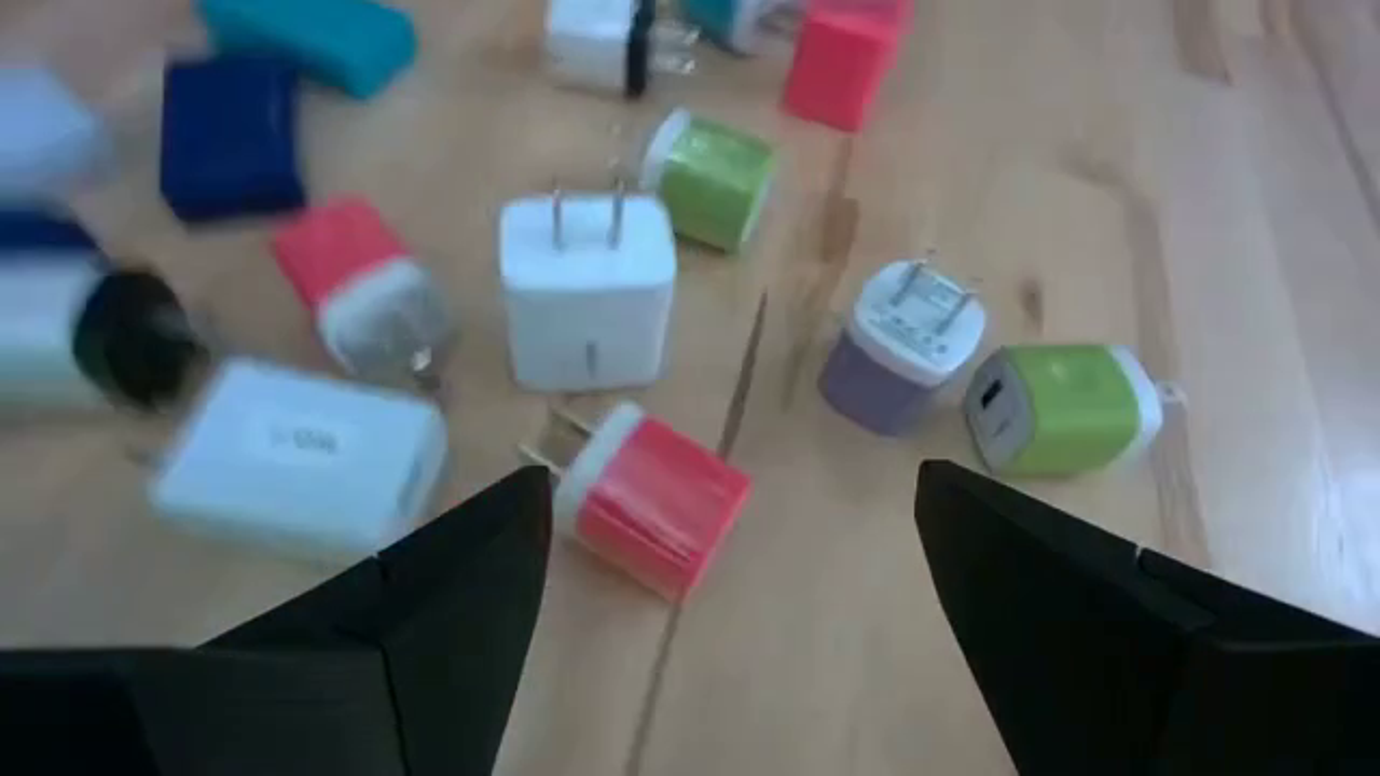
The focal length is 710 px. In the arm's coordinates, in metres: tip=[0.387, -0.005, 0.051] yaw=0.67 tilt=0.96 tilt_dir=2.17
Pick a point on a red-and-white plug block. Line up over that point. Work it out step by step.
Red-and-white plug block: at (647, 496)
Spot straight below the gripper: (704, 617)
Error right in the picture ≈ -0.015 m
Error up in the picture ≈ 0.018 m
Picture right, in the arm's axes = (cos(yaw), sin(yaw)) = (cos(0.67), sin(0.67)) = (0.784, 0.621)
Picture up, in the arm's axes = (-sin(yaw), cos(yaw)) = (-0.621, 0.784)
Move = error right × picture right + error up × picture up = -0.015 × (0.784, 0.621) + 0.018 × (-0.621, 0.784) = (-0.023, 0.005) m
Goal = tip + move = (0.387, -0.005) + (-0.023, 0.005) = (0.364, 0.000) m
Distance to move = √((-0.023)² + 0.005²) = 0.024 m
Lined up already (within 0.02 m)? 0.024 ≥ 0.02, so no
